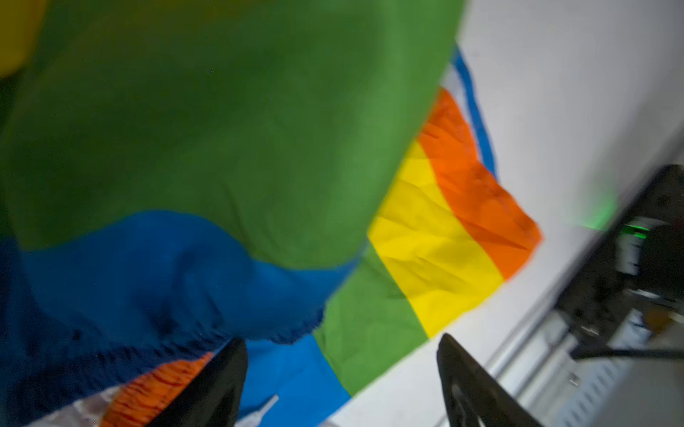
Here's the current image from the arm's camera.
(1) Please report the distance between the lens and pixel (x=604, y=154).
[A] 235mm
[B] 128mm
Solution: A
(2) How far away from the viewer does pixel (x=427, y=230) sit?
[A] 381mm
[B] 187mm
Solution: B
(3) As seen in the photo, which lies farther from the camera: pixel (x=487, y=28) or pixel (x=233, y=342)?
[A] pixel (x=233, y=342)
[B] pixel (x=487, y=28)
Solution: B
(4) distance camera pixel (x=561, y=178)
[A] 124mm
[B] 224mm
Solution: B
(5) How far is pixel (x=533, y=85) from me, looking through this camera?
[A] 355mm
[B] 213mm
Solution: B
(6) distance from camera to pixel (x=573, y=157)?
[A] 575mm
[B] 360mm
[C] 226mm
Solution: C
